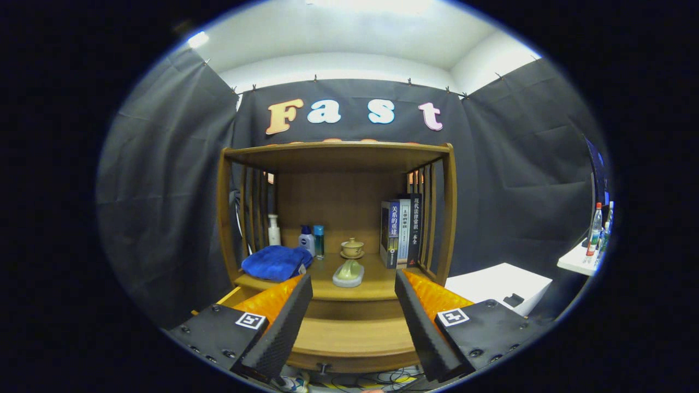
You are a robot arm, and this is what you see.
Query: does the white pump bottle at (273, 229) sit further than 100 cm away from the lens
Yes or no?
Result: No
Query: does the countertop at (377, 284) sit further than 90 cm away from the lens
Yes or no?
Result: No
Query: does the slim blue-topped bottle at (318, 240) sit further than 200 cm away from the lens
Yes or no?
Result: No
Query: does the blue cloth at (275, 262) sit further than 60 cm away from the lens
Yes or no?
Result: No
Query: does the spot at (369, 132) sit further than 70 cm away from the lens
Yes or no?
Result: Yes
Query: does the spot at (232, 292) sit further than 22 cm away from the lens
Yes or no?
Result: Yes
